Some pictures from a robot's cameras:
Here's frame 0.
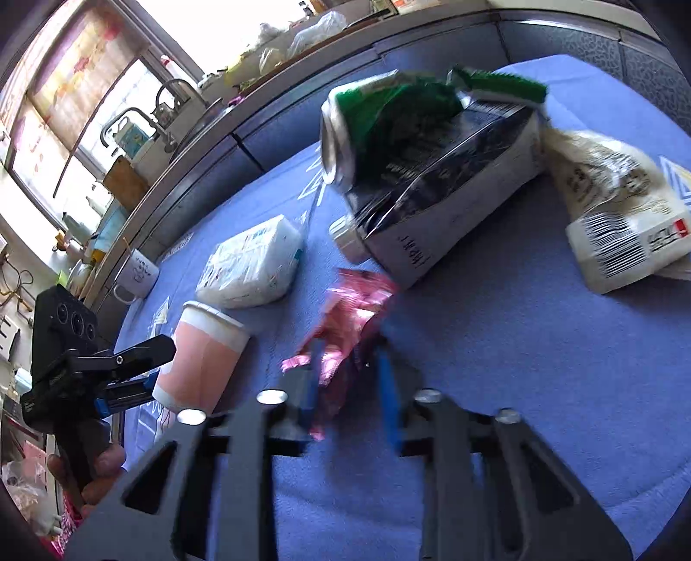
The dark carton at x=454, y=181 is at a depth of 100 millimetres.
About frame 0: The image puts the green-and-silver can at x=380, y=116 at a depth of 104 millimetres.
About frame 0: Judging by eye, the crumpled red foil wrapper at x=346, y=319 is 113 millimetres from the camera.
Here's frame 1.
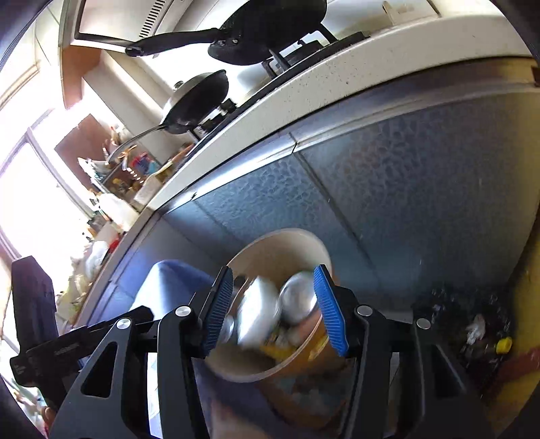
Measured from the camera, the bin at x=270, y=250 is 322 millimetres away.
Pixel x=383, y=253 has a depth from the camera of 351 millimetres.
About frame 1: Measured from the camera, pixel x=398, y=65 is 116 millimetres away.
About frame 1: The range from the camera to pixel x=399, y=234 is 297 millimetres.
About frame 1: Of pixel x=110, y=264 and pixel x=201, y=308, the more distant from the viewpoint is pixel x=110, y=264.
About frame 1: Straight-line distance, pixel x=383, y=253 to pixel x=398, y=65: 322 millimetres.
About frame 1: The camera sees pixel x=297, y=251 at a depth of 297 millimetres.
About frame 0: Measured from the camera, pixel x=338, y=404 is 115 millimetres away.
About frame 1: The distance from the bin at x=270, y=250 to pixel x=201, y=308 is 240 millimetres.
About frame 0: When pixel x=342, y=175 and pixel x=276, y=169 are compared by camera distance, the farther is pixel x=276, y=169.
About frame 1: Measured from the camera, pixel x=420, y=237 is 274 millimetres away.
